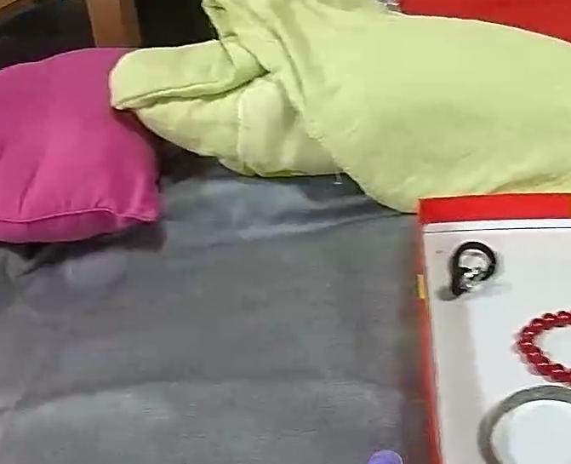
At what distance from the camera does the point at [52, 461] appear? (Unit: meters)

It's about 0.264 meters away.

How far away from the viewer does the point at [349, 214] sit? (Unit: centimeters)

Around 48.4 centimeters.

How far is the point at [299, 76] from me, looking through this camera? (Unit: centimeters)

The point at [299, 76] sits about 42.7 centimeters away.

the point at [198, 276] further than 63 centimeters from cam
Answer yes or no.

No

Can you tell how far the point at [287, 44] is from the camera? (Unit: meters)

It's about 0.440 meters away.

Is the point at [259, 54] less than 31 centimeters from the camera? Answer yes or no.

No

